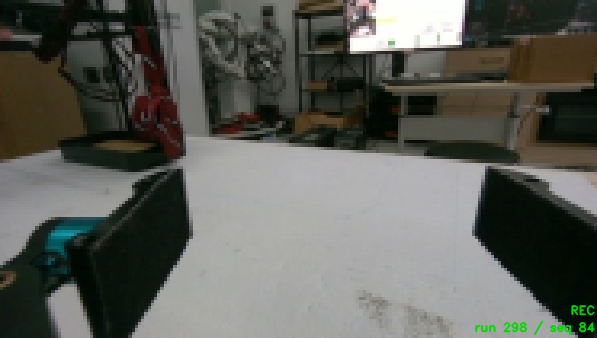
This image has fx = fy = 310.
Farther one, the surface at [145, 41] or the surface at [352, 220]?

surface at [145, 41]

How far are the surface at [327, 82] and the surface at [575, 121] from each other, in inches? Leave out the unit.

77.8

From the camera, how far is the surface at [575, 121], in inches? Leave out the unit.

78.1

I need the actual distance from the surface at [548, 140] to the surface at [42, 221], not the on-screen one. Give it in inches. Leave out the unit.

104.4

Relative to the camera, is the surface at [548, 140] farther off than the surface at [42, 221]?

yes

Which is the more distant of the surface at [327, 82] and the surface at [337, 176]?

surface at [327, 82]

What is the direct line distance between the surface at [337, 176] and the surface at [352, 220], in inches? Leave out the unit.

4.2

